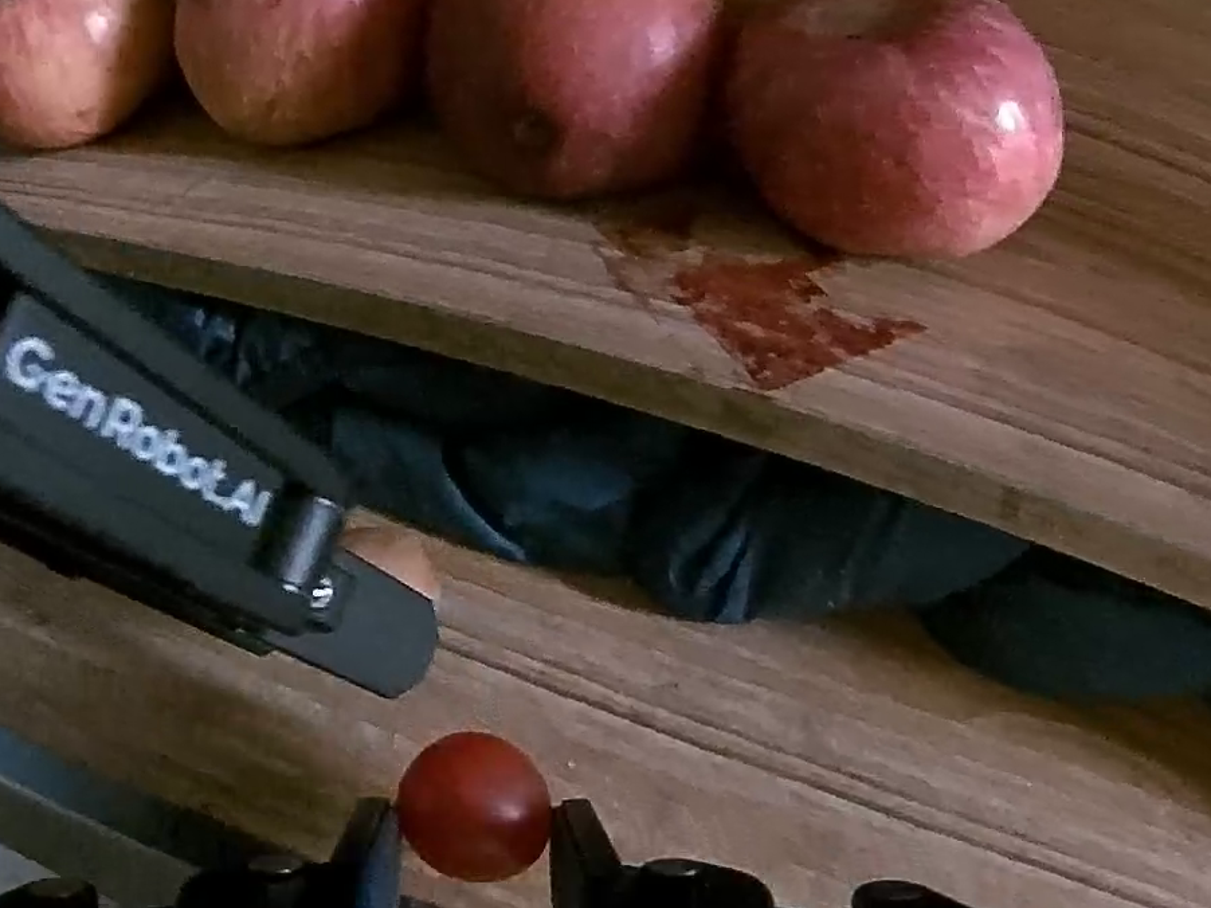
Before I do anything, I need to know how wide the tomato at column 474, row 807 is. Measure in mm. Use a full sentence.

The physical width of the tomato at column 474, row 807 comes out to 24mm.

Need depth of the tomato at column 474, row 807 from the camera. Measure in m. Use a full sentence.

In camera coordinates, the tomato at column 474, row 807 has a depth of 0.143m.

